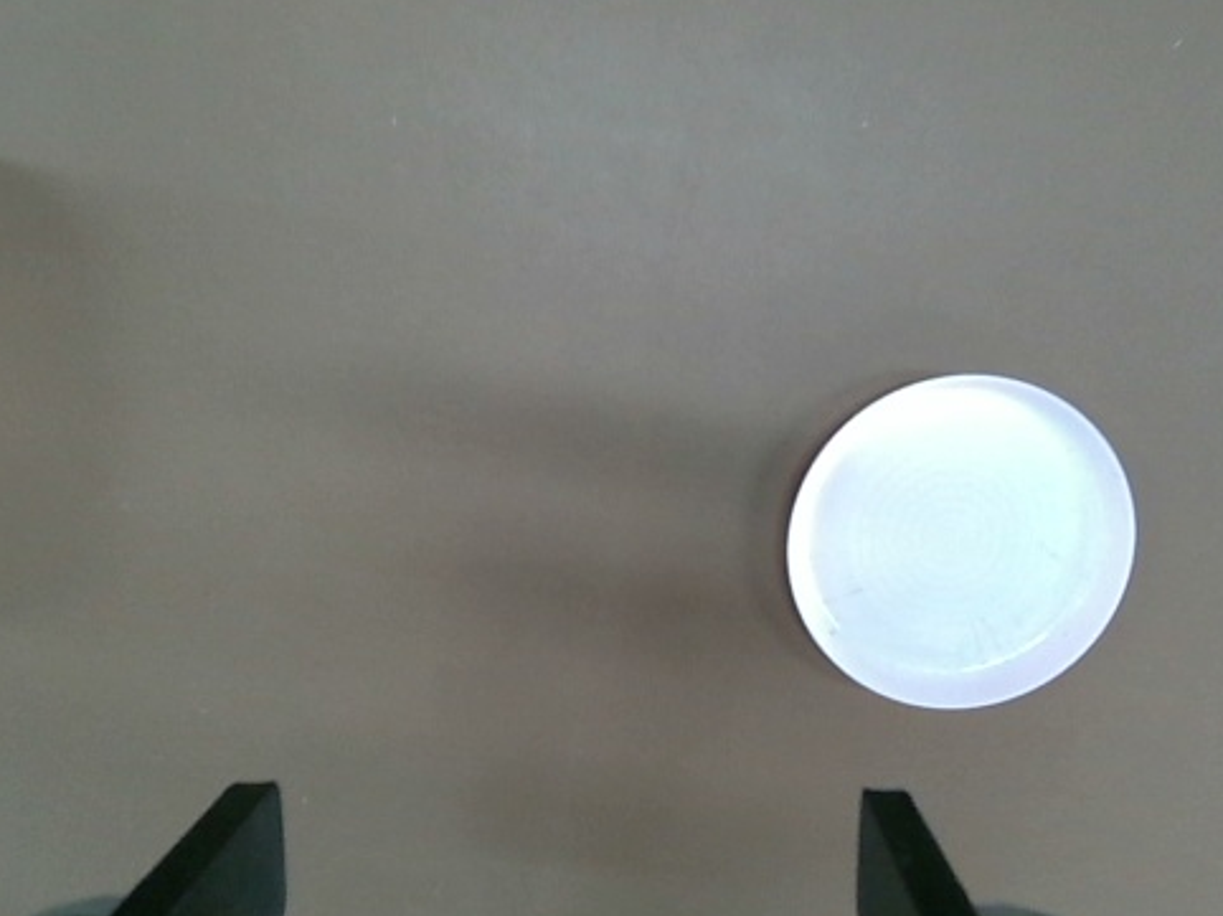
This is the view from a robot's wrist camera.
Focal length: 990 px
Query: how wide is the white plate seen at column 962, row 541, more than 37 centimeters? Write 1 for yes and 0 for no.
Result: 0
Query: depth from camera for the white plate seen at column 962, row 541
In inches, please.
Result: Roughly 21.1 inches from the viewpoint.
